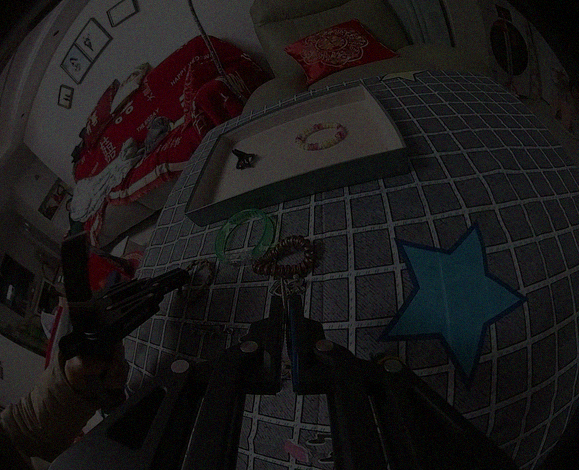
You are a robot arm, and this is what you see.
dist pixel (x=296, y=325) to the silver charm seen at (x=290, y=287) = 111 mm
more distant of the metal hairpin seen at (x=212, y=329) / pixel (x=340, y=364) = the metal hairpin seen at (x=212, y=329)
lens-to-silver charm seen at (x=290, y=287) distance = 197 mm
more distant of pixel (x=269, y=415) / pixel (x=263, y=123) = pixel (x=263, y=123)
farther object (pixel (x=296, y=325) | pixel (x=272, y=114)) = pixel (x=272, y=114)
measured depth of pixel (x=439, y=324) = 128 mm
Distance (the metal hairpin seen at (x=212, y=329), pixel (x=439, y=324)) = 211 mm
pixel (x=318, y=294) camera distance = 186 mm
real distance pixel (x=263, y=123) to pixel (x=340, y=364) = 407 mm
